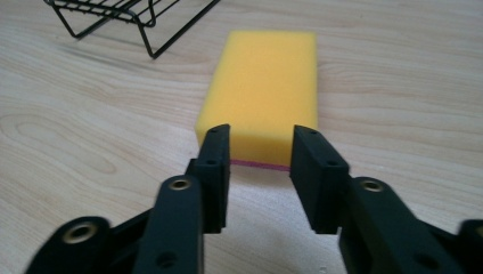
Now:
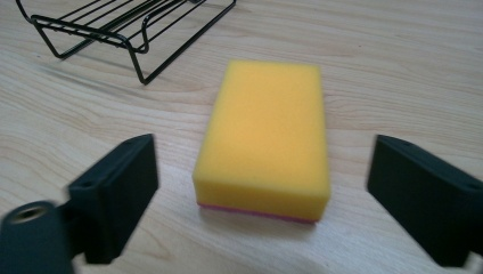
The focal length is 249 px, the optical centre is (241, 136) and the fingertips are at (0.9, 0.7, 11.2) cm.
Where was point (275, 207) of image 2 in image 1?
[269, 156]
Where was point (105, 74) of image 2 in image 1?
[118, 51]
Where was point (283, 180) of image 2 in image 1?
[274, 129]
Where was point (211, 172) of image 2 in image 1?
[210, 125]
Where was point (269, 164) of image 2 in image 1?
[262, 117]
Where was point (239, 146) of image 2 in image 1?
[236, 102]
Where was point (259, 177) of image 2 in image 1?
[253, 127]
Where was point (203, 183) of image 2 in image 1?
[202, 133]
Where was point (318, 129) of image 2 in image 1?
[310, 87]
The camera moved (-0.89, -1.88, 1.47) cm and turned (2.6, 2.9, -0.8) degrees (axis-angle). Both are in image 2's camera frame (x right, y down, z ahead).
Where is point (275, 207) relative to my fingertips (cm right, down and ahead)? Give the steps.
Same point in image 1: (269, 156)
Lens distortion: small
Corrected for the turn = (269, 156) rotated by (-2.6, -2.9, 0.8) degrees = (256, 168)
Disparity in y = 168 - 207 = -39 px
Pixels from centre = 168 - 136 = 32 px
Depth = (focal length × move down - pixels from centre × move ahead) / disparity = (249 × (-1.88) - 32 × 1.47) / (-39) = (-468.12 - 47.04) / (-39) = -515.16 / (-39) = 13.2 cm
Right of the camera = (x - centre x) × depth / focal length = (275 - 241) × 13.2 / 249 = 1.8 cm
Down from the camera = (y - centre y) × depth / focal length = (207 - 136) × 13.2 / 249 = 3.8 cm
From the fingertips = (right, down, depth) - fingertips = (1.8, 3.8, 13.2) - (0.9, 0.7, 11.2) = (0.9, 3.1, 2.0) cm
Would closing now pinch that exact spot? no
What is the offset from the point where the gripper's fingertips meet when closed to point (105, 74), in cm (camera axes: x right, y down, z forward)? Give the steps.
Same point in image 1: (118, 51)
Lens distortion: small, but the shift is too small to rely on once the turn is undone
Depth by eye ≈ 23.0 cm
Right of the camera ≈ -12.7 cm
Down from the camera ≈ -5.8 cm
From the fingertips = (right, down, depth) - fingertips = (-12.7, -5.8, 23.0) - (0.9, 0.7, 11.2) = (-13.6, -6.5, 11.8) cm
Would closing now pinch that exact spot? no
